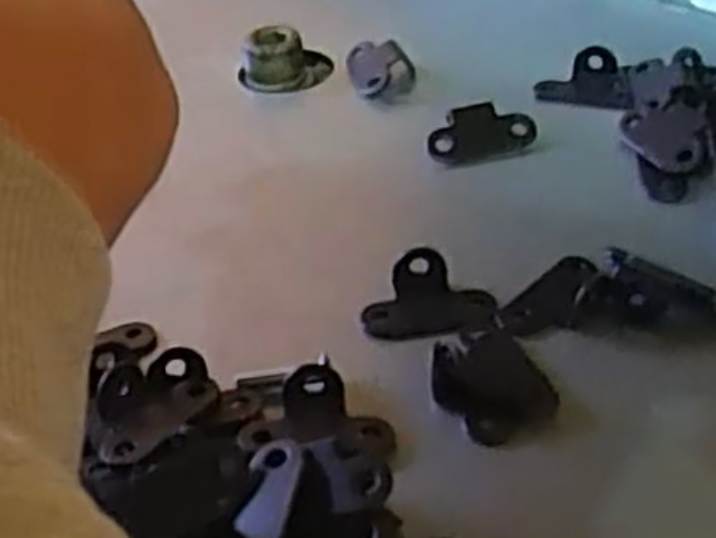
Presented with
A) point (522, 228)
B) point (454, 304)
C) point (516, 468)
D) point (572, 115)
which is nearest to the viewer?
point (516, 468)

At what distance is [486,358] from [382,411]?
0.024m

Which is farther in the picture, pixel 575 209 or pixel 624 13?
pixel 624 13

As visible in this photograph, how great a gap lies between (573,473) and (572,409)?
0.015 metres

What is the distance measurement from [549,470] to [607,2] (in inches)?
8.32

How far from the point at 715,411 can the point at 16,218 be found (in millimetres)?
137

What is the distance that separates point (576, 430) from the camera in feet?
0.675

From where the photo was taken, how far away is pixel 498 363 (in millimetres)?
217

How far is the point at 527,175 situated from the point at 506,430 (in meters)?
0.091

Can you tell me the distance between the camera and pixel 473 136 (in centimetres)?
28.8

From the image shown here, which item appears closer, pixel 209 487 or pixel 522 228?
pixel 209 487

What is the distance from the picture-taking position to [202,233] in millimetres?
266

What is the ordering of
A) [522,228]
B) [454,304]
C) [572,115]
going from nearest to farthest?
[454,304] < [522,228] < [572,115]

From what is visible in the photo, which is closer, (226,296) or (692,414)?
(692,414)

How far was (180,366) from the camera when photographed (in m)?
0.218

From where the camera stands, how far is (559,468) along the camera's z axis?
7.85 inches

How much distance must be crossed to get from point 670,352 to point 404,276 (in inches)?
2.28

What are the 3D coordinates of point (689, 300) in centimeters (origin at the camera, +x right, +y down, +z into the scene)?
(6.9, 0.6, 22.9)

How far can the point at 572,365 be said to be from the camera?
0.222 metres

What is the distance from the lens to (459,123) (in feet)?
0.948

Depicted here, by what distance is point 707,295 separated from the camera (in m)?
0.229

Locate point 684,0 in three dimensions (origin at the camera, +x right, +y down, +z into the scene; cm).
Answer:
(10.3, -8.5, 34.7)

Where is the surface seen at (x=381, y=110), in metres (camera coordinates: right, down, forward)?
(0.007, -0.046, 0.312)
